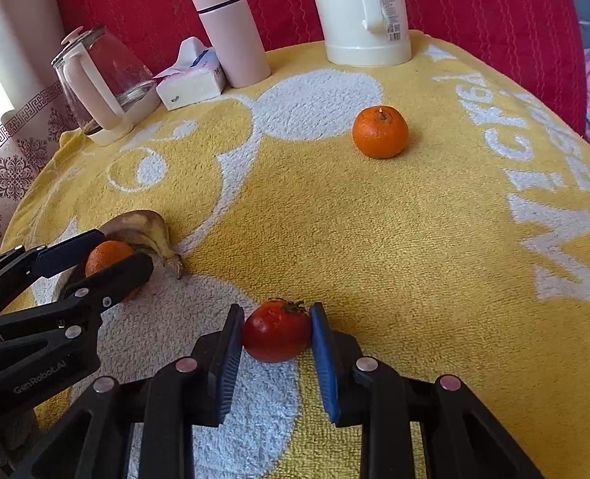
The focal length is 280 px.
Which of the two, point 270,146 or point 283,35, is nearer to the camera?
point 270,146

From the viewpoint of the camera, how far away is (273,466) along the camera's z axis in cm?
8.9

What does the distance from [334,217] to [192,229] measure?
0.320 feet

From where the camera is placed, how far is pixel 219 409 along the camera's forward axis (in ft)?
0.22

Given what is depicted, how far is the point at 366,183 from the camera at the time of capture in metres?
0.17

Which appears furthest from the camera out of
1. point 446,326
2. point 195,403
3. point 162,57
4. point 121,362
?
point 162,57

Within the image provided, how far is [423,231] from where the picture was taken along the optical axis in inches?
5.66

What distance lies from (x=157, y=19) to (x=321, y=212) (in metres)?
0.82

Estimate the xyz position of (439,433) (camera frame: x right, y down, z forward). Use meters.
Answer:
(0.040, 0.051, 0.054)

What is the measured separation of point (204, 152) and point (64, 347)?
0.21 m

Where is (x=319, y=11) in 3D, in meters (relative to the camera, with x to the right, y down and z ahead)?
(0.039, -0.313, 0.289)

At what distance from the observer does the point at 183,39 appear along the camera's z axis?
0.58 m

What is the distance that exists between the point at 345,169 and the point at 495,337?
5.54 inches

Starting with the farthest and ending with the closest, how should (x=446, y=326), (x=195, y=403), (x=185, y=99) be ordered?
(x=185, y=99) → (x=446, y=326) → (x=195, y=403)

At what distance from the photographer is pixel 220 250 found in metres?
0.17

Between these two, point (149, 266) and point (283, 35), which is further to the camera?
point (283, 35)

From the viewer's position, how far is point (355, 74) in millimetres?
279

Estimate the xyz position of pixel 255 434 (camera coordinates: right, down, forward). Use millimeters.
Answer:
(-16, 85, 100)

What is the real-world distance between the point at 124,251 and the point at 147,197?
0.09 meters

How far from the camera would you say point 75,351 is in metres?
0.07

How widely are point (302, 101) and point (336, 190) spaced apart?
0.424 feet

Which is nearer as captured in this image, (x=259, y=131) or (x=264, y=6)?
(x=259, y=131)

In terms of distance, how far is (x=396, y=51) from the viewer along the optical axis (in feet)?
0.94
